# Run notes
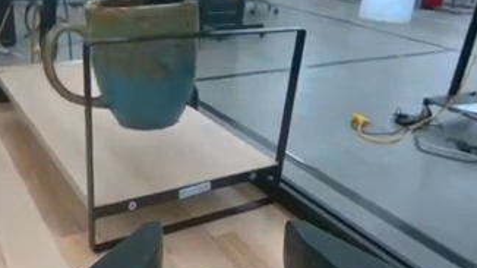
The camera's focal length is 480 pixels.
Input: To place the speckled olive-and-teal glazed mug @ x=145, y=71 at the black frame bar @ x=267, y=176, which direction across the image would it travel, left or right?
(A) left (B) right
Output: (B) right
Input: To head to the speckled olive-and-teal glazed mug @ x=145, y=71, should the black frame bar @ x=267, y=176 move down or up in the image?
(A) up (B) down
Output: (A) up
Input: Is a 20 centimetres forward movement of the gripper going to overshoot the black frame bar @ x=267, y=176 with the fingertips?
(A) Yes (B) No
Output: (B) No
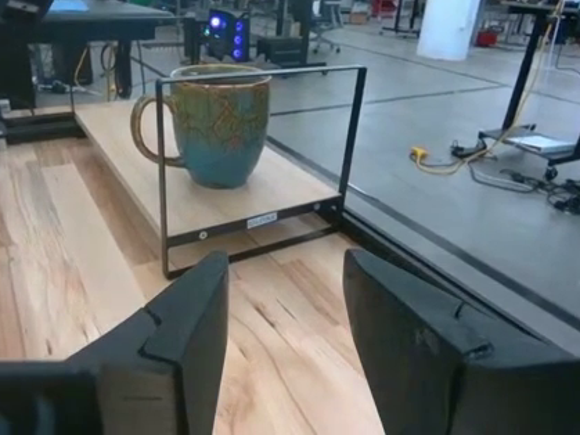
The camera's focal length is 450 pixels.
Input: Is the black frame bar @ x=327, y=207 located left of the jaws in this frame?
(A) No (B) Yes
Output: (A) No
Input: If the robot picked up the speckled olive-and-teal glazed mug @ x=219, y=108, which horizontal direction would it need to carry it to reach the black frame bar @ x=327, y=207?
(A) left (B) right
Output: (B) right
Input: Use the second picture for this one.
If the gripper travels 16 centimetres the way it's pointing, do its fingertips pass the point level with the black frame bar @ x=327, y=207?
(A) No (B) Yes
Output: (A) No
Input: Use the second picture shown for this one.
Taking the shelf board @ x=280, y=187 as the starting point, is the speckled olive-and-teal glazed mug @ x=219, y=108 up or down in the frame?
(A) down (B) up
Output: (B) up
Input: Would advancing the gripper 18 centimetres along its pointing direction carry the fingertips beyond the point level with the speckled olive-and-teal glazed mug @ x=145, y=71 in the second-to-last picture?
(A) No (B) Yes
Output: (A) No
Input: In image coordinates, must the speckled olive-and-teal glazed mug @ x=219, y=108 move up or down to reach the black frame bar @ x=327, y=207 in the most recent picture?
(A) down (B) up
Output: (A) down
